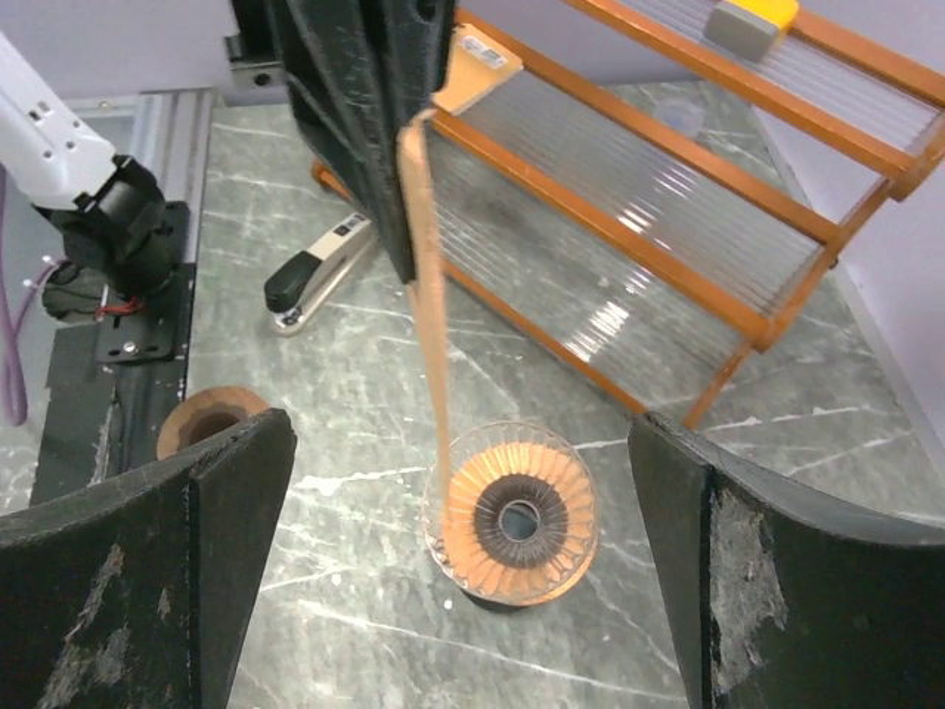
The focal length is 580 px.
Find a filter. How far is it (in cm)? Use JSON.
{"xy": [513, 539], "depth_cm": 36.9}
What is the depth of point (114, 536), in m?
0.077
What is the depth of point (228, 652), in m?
0.112
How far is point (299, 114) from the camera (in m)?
0.205
